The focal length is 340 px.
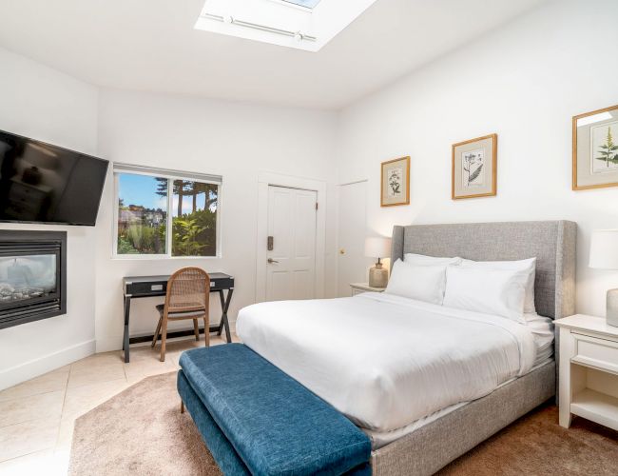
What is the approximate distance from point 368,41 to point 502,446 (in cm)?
322

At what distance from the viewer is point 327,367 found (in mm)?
1629

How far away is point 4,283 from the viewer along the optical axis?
2738mm

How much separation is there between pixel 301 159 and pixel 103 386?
342cm

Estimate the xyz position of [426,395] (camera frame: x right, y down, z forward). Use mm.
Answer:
(533, 715, 1551)

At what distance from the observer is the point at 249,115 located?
438 cm

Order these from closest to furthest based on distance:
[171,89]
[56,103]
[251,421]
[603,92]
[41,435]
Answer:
[251,421]
[41,435]
[603,92]
[56,103]
[171,89]

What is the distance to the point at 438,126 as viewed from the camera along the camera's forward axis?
11.7 feet

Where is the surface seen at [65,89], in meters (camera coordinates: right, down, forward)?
(-2.28, -1.38, 3.19)

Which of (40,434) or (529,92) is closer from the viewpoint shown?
(40,434)

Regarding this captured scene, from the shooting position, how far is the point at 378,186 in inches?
169

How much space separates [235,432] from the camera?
1390 mm

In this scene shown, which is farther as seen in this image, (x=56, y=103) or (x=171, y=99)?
(x=171, y=99)

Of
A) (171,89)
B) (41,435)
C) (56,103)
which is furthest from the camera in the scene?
(171,89)

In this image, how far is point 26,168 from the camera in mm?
2686

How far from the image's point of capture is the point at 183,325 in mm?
4016

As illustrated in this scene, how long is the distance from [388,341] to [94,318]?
314 centimetres

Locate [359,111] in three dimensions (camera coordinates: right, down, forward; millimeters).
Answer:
(683, -1692, 4586)

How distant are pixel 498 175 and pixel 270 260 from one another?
279 centimetres

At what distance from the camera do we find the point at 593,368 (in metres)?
2.18

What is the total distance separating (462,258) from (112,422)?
9.84ft

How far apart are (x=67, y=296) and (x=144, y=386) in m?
1.27
